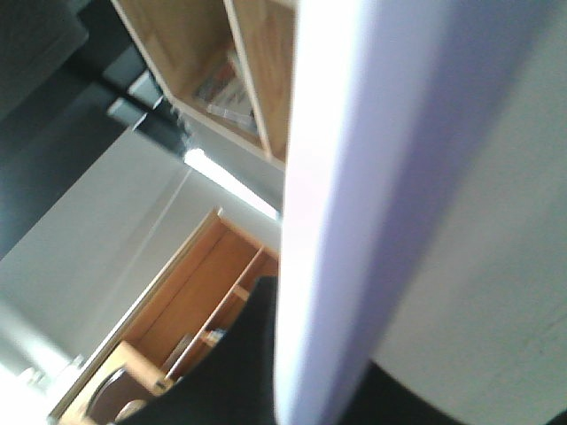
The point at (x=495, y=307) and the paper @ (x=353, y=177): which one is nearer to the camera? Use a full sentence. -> Out of the point at (x=495, y=307) and the paper @ (x=353, y=177), closest to the camera is the paper @ (x=353, y=177).
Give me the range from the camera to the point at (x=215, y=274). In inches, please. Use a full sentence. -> The photo places the point at (x=215, y=274) at a depth of 86.0 inches.
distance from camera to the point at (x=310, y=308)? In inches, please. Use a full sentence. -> The photo places the point at (x=310, y=308) at a depth of 3.7 inches.
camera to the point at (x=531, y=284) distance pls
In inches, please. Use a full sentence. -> In camera coordinates, the point at (x=531, y=284) has a depth of 30.8 inches.
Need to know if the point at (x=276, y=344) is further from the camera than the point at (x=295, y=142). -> yes
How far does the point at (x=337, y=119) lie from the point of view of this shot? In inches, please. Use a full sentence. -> The point at (x=337, y=119) is at a depth of 2.0 inches.
